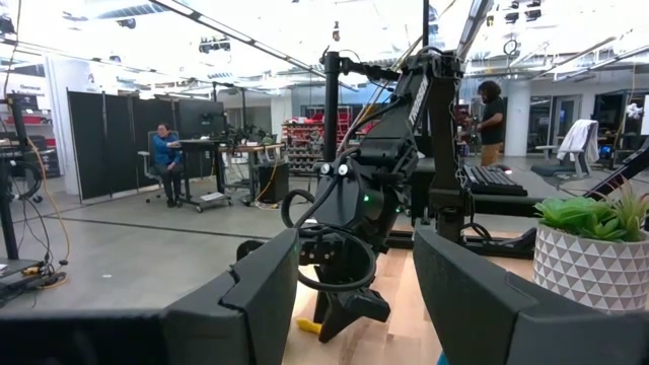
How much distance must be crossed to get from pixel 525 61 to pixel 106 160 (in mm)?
6110

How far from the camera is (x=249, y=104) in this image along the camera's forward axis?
540.6 cm

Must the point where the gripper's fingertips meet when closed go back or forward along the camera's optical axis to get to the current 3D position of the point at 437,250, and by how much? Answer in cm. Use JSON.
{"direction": "back", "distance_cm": 2.2}

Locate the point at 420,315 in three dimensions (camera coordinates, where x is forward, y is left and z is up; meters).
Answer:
(0.500, -0.142, -0.199)

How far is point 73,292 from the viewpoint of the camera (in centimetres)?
216.4

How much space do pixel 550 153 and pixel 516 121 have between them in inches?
26.61

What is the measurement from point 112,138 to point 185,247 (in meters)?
2.555

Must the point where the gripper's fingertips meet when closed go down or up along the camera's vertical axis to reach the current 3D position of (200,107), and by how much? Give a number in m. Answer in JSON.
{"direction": "up", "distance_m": 1.135}

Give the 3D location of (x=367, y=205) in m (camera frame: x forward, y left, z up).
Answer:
(0.364, -0.045, -0.022)

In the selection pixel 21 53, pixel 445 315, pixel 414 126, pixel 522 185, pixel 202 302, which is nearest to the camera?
pixel 202 302

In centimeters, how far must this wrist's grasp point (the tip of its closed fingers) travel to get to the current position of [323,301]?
35.3

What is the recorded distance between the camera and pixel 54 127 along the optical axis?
421.0cm

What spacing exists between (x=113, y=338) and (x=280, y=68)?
5.697 metres

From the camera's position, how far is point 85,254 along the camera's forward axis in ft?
9.059

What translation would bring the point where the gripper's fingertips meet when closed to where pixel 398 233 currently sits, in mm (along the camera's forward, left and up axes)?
(721, -168, -102)

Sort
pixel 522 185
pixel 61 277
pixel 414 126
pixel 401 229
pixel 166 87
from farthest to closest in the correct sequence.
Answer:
pixel 166 87 → pixel 61 277 → pixel 522 185 → pixel 401 229 → pixel 414 126

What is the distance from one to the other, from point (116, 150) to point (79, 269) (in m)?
2.470

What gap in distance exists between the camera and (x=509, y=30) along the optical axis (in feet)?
15.265

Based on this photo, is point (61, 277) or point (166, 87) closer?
point (61, 277)

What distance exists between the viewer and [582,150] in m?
3.451

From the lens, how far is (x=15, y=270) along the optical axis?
2.220 m

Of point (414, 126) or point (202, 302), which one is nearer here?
point (202, 302)

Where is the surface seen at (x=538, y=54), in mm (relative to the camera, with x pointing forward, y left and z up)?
(4743, -3089, 1919)

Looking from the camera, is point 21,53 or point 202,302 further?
point 21,53

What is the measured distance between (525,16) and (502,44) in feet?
1.371

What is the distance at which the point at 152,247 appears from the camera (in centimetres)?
289.7

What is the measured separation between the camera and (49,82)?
414.3cm
